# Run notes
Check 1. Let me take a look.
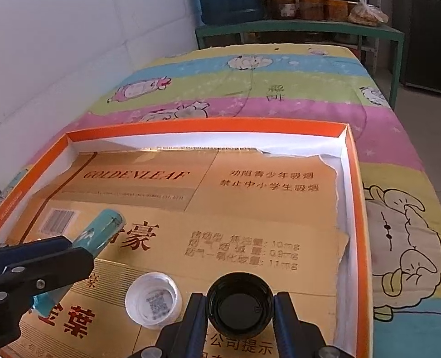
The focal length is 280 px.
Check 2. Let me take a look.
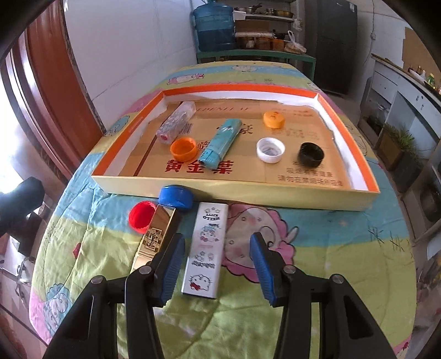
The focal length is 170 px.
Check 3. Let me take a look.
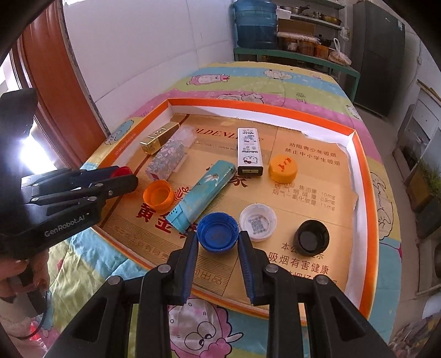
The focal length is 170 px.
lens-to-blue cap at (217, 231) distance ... 127 millimetres
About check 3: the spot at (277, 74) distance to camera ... 388 millimetres
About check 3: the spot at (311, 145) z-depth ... 193 millimetres
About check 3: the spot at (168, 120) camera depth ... 262 millimetres
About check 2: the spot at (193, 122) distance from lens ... 229 millimetres
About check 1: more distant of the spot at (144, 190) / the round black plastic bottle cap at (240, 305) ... The spot at (144, 190)
